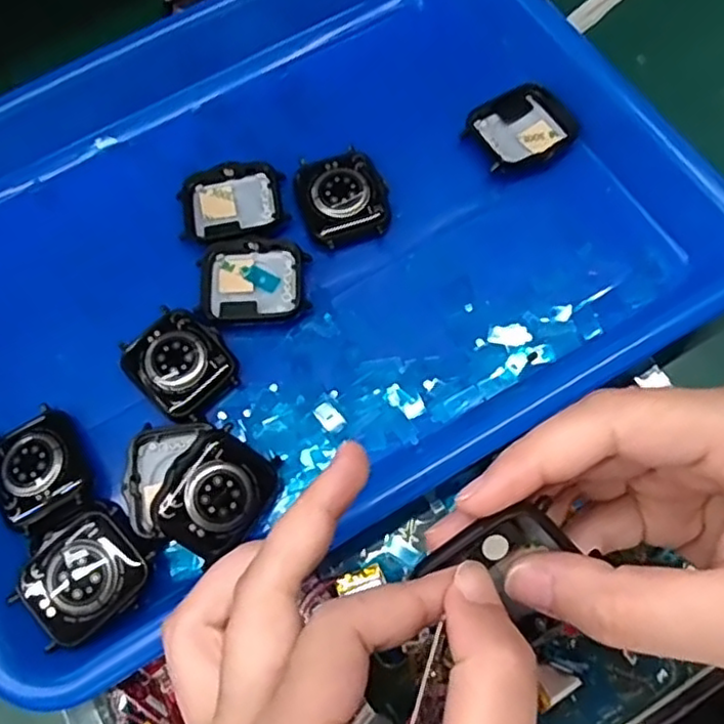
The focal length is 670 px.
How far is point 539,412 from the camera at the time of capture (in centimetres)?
26.7

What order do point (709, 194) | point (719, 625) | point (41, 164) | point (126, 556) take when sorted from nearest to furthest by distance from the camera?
1. point (719, 625)
2. point (126, 556)
3. point (709, 194)
4. point (41, 164)

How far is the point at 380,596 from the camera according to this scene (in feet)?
0.531

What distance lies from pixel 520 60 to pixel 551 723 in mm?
278

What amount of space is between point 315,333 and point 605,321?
0.396 feet

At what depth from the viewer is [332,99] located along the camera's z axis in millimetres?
327

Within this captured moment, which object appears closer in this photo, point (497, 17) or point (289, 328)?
point (289, 328)

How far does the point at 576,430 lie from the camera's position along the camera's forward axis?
0.546 ft

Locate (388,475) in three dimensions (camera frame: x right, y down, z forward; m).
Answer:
(0.010, 0.044, 0.259)

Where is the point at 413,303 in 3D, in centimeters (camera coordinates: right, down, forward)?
(2.2, -2.5, 28.8)

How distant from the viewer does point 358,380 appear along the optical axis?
0.275 m

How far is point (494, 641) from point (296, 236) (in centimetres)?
19.2

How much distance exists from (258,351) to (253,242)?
48 millimetres

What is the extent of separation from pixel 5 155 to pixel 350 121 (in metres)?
0.160

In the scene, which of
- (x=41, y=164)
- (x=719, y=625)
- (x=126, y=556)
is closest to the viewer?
(x=719, y=625)

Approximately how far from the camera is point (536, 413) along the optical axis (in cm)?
26.7

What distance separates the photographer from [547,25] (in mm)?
316

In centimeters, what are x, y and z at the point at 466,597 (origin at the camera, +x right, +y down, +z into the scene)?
(2.5, 5.7, 16.3)

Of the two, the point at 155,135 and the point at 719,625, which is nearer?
the point at 719,625

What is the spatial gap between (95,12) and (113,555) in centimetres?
111.1

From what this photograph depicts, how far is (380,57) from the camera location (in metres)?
0.334

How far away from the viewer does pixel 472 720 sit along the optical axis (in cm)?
14.7

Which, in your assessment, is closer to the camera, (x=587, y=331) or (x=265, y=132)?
(x=587, y=331)
